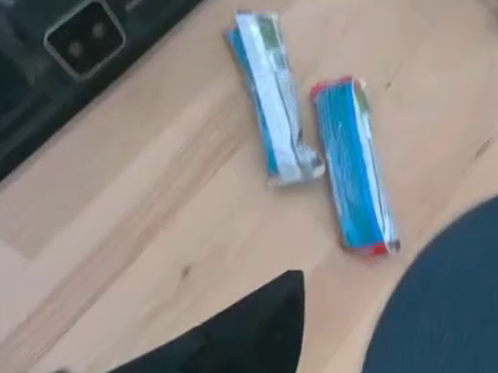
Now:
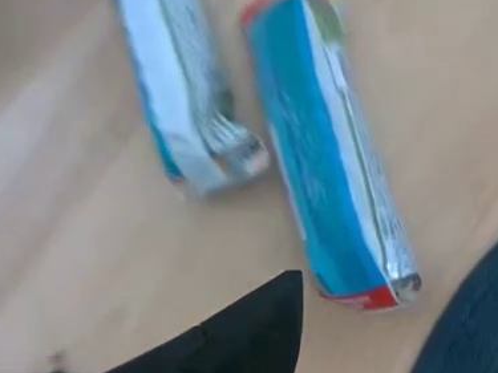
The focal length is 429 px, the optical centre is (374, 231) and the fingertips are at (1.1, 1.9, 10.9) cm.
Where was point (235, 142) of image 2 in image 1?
[310, 159]
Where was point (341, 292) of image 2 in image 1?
[358, 245]
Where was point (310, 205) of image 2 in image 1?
[346, 195]
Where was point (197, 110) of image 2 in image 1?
[293, 140]
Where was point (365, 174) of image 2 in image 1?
[377, 182]
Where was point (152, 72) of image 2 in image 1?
[270, 117]
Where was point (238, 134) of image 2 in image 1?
[311, 155]
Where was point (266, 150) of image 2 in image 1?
[324, 164]
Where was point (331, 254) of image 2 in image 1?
[355, 223]
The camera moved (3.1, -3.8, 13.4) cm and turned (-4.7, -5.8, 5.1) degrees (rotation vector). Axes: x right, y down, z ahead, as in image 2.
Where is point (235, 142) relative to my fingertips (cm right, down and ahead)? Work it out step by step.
In image 1: (310, 159)
Lens distortion: small
Corrected for the turn = (310, 159) rotated by (4.7, 5.8, -5.1) degrees = (345, 127)
Shift in x = 345 - 235 = 110 px
Pixels from centre = 345 - 374 = -29 px
Depth = (focal length * move right - pixels from centre * move ahead) / shift = (429 * 3.1 - (-29) * 13.4) / 110 = (1329.9 - (-388.6)) / 110 = 1718.5 / 110 = 15.6 cm
Right of the camera = (x - centre x) * depth / focal length = (235 - 374) * 15.6 / 429 = -5.1 cm
Down from the camera = (y - centre y) * depth / focal length = (142 - 231) * 15.6 / 429 = -3.2 cm
Offset = (right, down, depth) - fingertips = (-5.1, -3.2, 15.6) - (1.1, 1.9, 10.9) = (-6.2, -5.1, 4.7) cm
Is that point where the fingertips would close? no
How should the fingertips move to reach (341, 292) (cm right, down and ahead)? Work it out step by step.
In image 1: (358, 245)
Lens distortion: small
Corrected for the turn = (358, 245) rotated by (4.7, 5.8, -5.1) degrees = (401, 209)
Shift in y = 209 - 292 = -83 px
Pixels from centre = 209 - 231 = -22 px
Depth = (focal length * move down - pixels from centre * move ahead) / shift = (429 * (-3.8) - (-22) * 13.4) / (-83) = (-1630.2 - (-294.8)) / (-83) = -1335.4 / (-83) = 16.1 cm
Right of the camera = (x - centre x) * depth / focal length = (341 - 374) * 16.1 / 429 = -1.2 cm
Down from the camera = (y - centre y) * depth / focal length = (292 - 231) * 16.1 / 429 = 2.3 cm
Offset = (right, down, depth) - fingertips = (-1.2, 2.3, 16.1) - (1.1, 1.9, 10.9) = (-2.3, 0.4, 5.2) cm
Is that point where the fingertips would close? no
